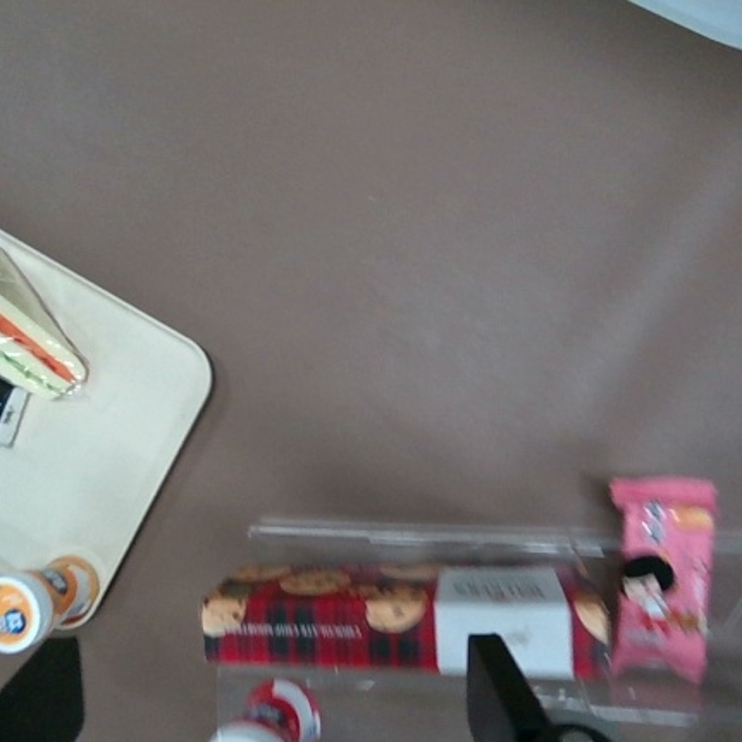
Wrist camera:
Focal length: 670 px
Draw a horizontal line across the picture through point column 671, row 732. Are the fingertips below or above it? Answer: above
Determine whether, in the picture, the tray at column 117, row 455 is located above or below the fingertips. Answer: above
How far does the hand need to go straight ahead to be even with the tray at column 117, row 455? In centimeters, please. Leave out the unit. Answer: 39
